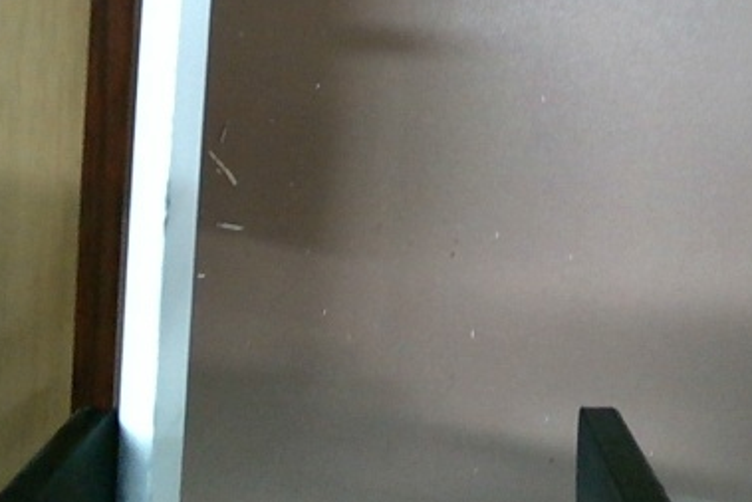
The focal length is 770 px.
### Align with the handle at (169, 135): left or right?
left

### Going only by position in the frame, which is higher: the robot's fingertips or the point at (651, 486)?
the robot's fingertips

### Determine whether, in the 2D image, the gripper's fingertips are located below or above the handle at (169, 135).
below

